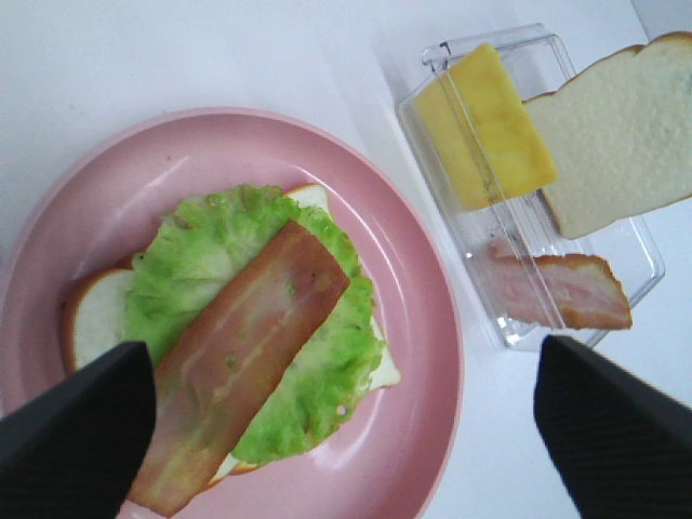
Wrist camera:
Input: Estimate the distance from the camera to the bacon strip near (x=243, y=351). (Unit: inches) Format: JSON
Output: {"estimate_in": 8.4}
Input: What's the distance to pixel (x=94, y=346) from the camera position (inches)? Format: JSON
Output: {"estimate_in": 7.7}
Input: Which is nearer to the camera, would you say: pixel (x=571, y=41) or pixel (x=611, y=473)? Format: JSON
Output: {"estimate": "pixel (x=611, y=473)"}
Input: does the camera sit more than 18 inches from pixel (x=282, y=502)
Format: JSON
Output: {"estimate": false}
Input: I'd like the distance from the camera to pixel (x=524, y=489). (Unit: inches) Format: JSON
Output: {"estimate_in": 12.8}
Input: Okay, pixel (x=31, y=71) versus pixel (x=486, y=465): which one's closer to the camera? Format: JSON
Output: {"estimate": "pixel (x=31, y=71)"}
